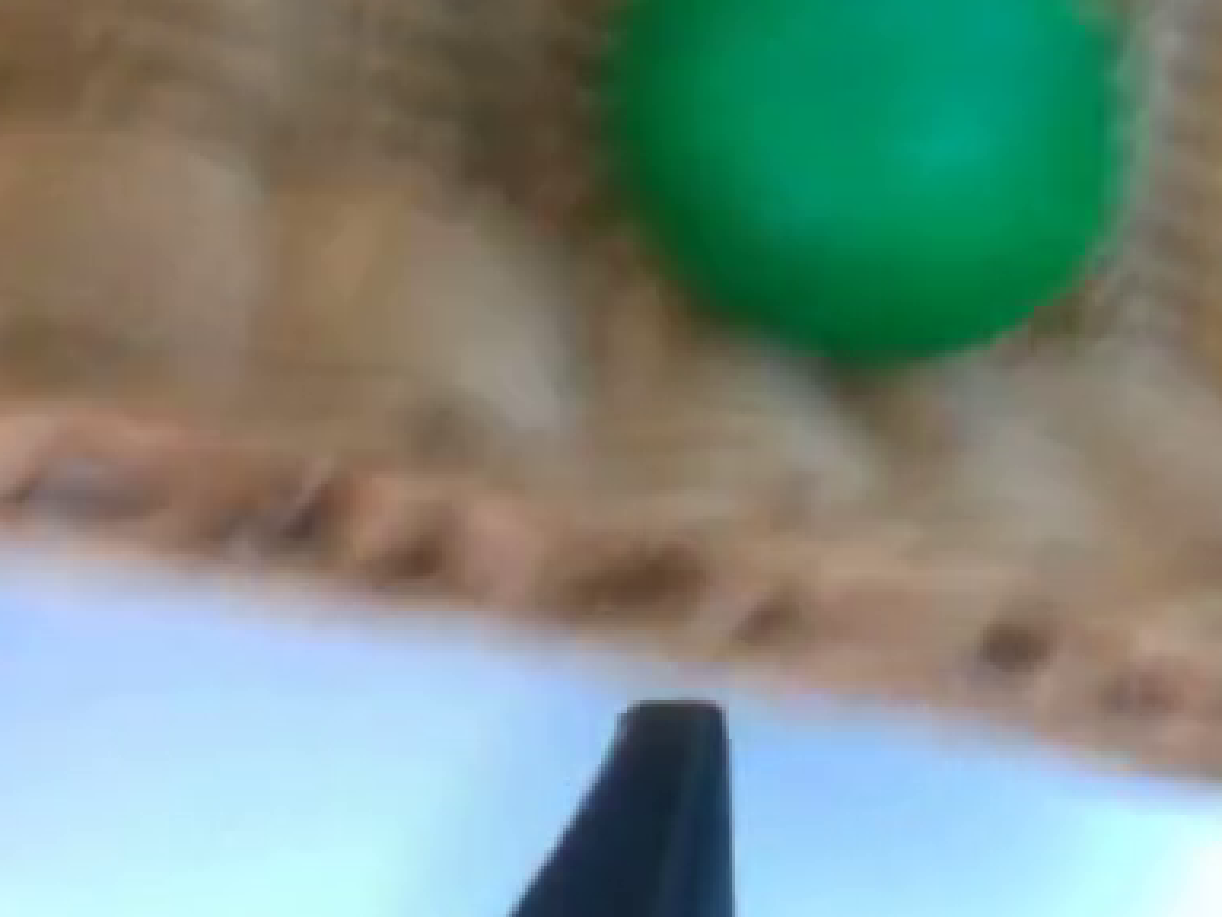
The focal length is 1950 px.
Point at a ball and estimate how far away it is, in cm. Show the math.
Pixel: (860, 106)
Edge pixels: (603, 111), (1128, 111)
Span in pixels = 1128 - 603 = 525 px
Real span ~ 4.4 cm
Distance = focal length * real span / span in pixels = 1950 * 4.4 / 525 = 16.3 cm
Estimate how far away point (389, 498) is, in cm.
13.0
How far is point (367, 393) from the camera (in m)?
0.137
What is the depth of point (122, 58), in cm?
17.5
